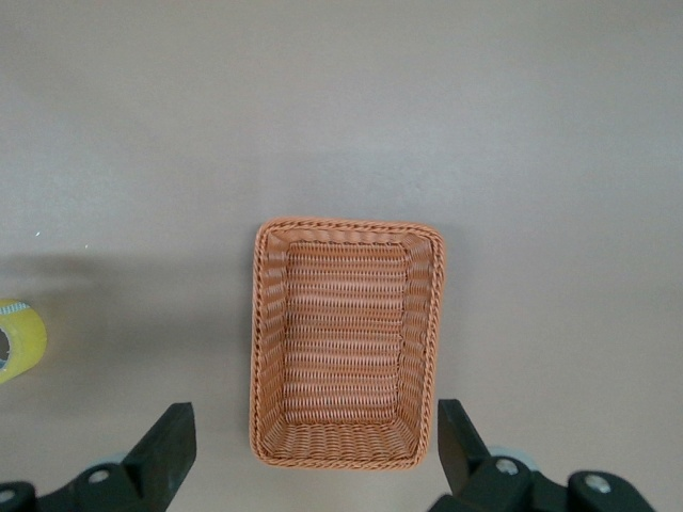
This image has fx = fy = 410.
Q: Should the TCP slide left or right to align with the basket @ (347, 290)?
A: Right
Q: How far forward is the basket, measured from the fingertips along where the gripper points?
A: 42.4 cm
